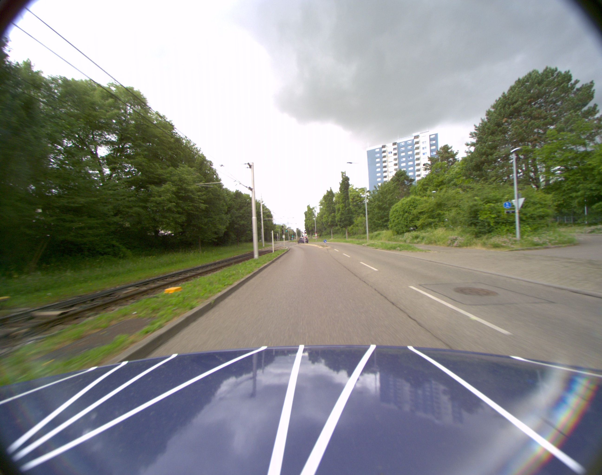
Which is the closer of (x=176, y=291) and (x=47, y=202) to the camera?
(x=176, y=291)

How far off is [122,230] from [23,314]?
17.8 metres

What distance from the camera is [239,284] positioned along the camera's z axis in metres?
7.44

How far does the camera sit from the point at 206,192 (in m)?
23.9

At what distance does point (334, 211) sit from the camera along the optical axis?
49655mm

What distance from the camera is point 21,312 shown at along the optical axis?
6.31m

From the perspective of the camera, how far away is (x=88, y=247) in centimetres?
1621

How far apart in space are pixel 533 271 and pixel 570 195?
2140 centimetres

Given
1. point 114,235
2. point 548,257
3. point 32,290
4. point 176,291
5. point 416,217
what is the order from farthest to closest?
1. point 416,217
2. point 114,235
3. point 548,257
4. point 32,290
5. point 176,291

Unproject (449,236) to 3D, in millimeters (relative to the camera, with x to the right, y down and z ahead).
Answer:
(13111, -282, 18872)

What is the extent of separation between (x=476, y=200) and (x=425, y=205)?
9.48m

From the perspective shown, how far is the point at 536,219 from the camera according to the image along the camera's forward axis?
13.8 metres

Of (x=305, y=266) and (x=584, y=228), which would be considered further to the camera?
(x=584, y=228)

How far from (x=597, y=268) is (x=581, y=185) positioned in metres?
19.8

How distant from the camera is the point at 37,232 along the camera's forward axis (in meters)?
13.6

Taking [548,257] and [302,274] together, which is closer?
[302,274]

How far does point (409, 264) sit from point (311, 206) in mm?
51577

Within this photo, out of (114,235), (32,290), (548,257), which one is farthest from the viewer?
(114,235)

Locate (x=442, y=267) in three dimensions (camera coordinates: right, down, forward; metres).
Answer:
(6.37, 1.23, 9.57)

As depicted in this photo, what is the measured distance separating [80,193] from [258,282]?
516 inches

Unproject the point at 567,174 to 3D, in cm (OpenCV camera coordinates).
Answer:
(2553, -634, 2034)

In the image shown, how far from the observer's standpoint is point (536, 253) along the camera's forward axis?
1144cm

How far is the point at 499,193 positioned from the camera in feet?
48.3
